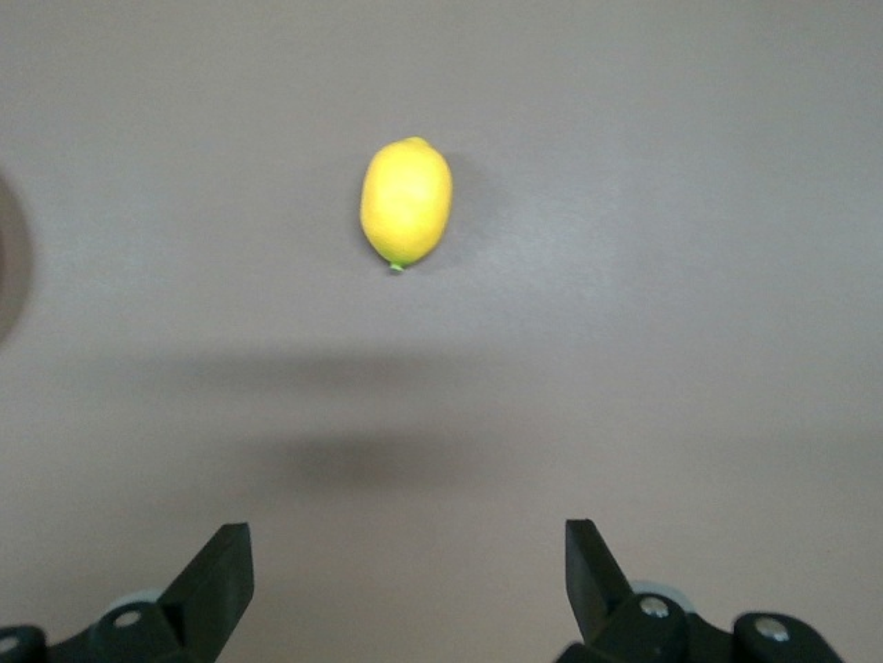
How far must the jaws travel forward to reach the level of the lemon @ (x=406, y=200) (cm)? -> 20.1 centimetres forward.
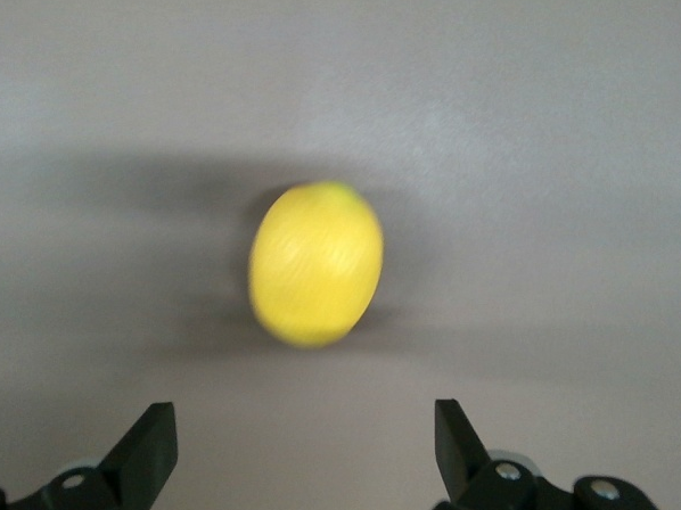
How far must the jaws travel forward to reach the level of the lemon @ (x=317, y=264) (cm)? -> 2.8 centimetres forward.
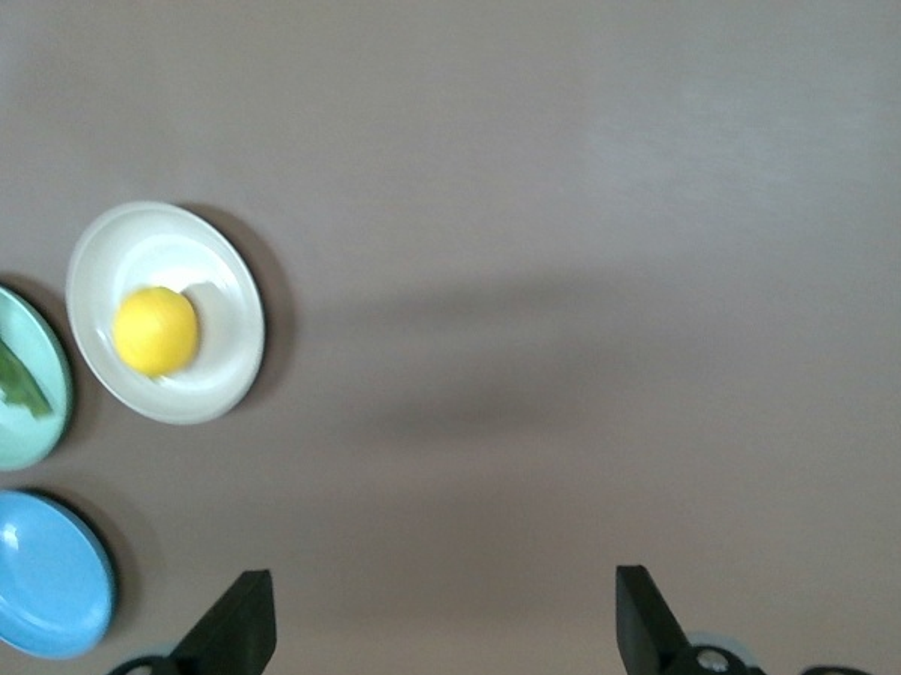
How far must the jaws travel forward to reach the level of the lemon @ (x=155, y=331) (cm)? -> 33.1 centimetres forward.
